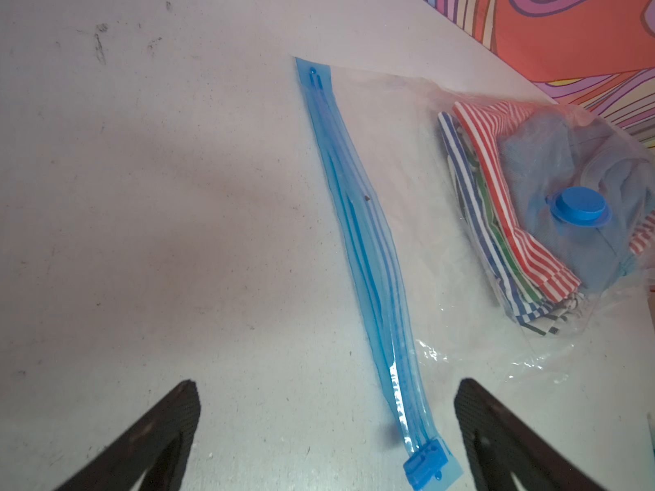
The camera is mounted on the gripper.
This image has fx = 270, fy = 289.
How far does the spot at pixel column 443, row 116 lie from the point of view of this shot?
Somewhere near 28.5 cm.
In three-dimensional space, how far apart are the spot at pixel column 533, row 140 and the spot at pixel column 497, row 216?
About 11.8 cm apart.
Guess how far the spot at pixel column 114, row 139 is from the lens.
Around 14.5 cm.
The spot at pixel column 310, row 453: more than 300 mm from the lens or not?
No
